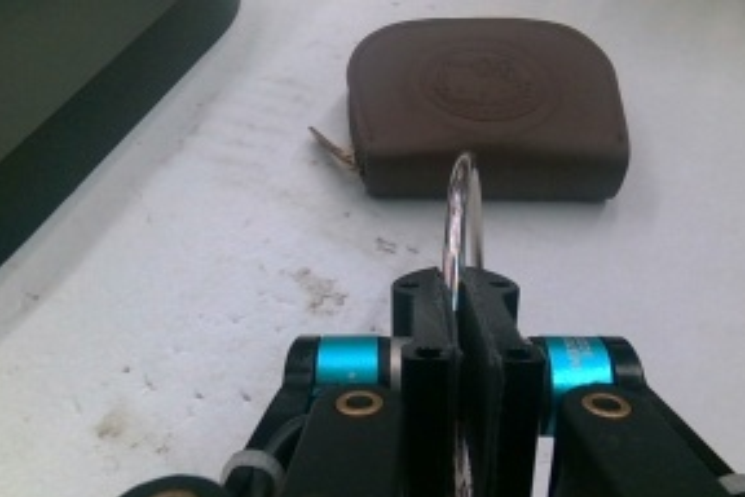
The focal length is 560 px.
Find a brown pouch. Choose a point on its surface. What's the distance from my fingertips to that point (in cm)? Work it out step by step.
Where the fingertips would meet: pixel (449, 347), depth ≈ 11.4 cm
Brown pouch: pixel (490, 86), depth ≈ 21.4 cm
Ahead = object depth - fingertip depth = 21.4 - 11.4 = 10.0 cm
Right of the fingertips ≈ 2.4 cm
Down from the fingertips ≈ -9.3 cm
Distance = √(ahead² + right² + down²) = √(10.0² + 2.4² + (-9.3)²) = 13.9 cm
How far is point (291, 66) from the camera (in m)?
0.262
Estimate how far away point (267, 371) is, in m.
0.177
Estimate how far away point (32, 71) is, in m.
0.251
